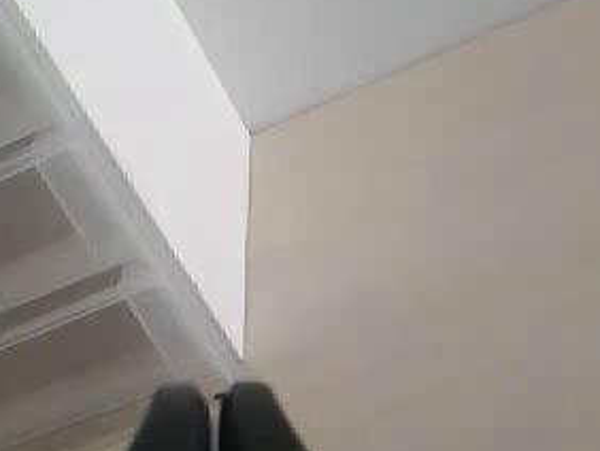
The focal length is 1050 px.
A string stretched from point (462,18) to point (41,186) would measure 0.311m.
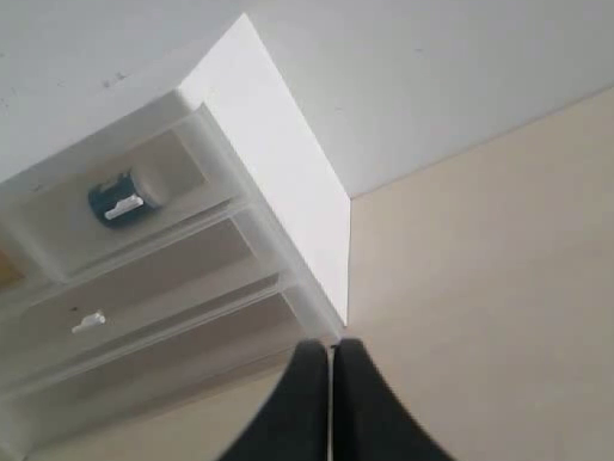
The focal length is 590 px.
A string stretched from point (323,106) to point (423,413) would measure 0.354m.
